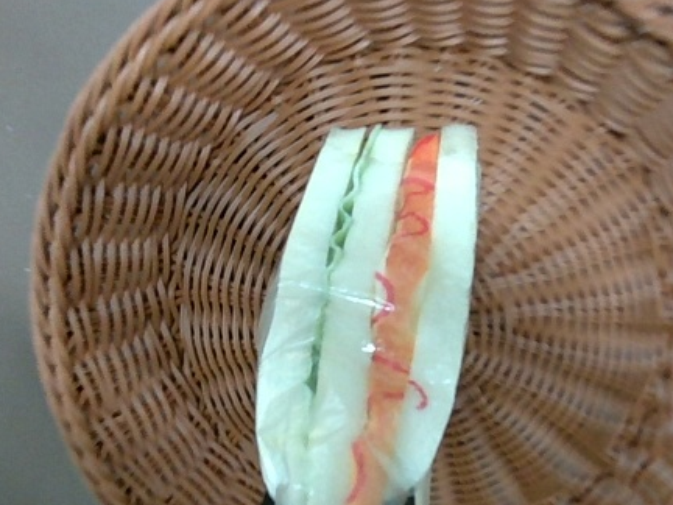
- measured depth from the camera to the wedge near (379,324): 0.151 meters
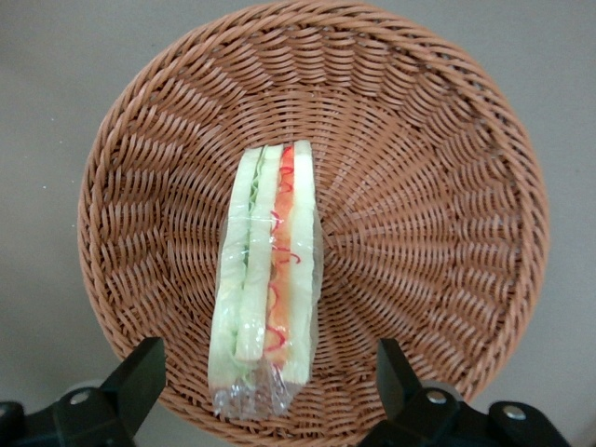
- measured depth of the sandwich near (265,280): 0.181 meters
